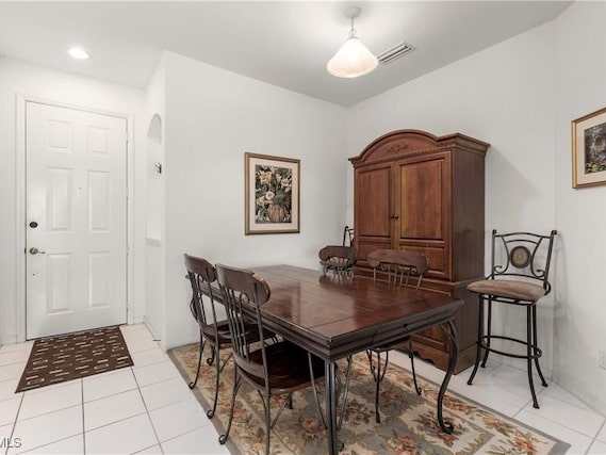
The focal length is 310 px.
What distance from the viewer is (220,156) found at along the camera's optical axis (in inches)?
125

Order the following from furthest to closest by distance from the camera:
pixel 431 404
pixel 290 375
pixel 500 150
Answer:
pixel 500 150
pixel 431 404
pixel 290 375

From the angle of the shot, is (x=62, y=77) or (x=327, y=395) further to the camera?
(x=62, y=77)

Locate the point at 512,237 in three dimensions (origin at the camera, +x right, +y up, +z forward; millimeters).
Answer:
(1804, -82, 2766)

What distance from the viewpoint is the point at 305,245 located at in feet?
12.9

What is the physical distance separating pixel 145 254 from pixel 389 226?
110 inches

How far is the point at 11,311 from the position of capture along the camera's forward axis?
9.45 ft

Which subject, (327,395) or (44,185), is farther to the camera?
(44,185)

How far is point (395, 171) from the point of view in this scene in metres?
3.02

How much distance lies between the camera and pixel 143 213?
358cm

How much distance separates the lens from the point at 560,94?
8.06 ft

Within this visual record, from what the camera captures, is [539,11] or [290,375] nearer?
[290,375]

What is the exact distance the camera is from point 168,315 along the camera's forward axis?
2.87 m

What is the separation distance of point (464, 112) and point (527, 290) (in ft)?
5.81

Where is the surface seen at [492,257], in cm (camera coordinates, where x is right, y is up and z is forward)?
(165, -26, 279)

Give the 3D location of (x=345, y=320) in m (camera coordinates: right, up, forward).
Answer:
(0.19, -0.43, 1.44)

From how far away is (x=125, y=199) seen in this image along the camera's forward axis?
11.4 feet

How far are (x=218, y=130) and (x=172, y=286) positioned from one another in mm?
1624

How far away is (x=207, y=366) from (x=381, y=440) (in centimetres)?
148

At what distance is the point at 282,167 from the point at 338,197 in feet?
3.22

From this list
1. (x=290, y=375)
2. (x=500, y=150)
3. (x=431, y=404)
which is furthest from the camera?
(x=500, y=150)

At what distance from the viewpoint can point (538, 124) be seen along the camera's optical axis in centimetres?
260

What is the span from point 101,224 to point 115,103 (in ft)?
4.52
